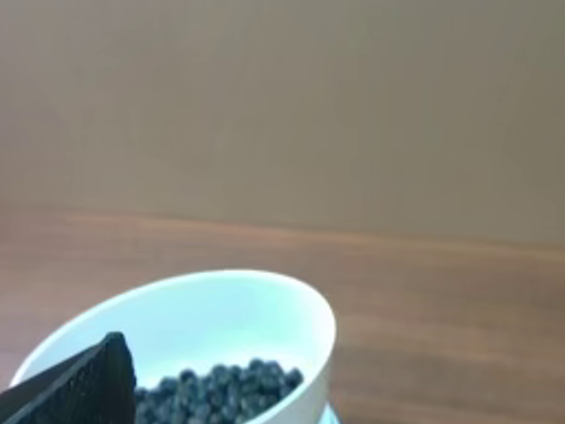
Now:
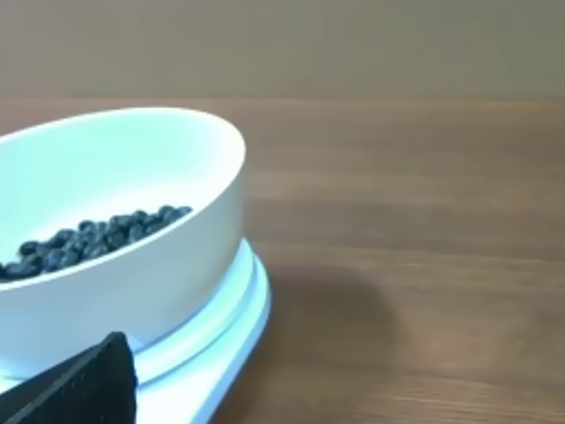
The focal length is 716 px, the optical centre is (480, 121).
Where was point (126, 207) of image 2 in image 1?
[222, 358]
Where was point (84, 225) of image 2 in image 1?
[186, 375]
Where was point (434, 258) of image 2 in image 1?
[489, 420]
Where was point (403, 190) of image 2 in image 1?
[460, 343]
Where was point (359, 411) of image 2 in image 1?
out of view
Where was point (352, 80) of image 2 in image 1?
[414, 220]
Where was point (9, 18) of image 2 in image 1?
[109, 145]
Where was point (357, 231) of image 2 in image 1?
[418, 386]
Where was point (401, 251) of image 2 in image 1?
[459, 410]
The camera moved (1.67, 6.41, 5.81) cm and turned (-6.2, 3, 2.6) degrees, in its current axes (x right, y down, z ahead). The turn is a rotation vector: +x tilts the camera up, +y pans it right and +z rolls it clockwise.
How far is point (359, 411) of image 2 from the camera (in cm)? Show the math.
In image 1: out of view, so can't triangulate
Depth ≈ 33.1 cm
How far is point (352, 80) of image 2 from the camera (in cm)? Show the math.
In image 1: (414, 220)
Lens distortion: small
Corrected for the turn = (414, 220) rotated by (6.2, -3, -2.6) degrees = (380, 146)
Disparity in y = 146 - 80 = 66 px
Pixels from centre = 146 - 121 = 25 px
Depth = (focal length * move down - pixels from centre * move ahead) / disparity = (716 * 6.41 - 25 * 5.81) / 66 = (4589.56 - 145.25) / 66 = 4444.31 / 66 = 67.3 cm
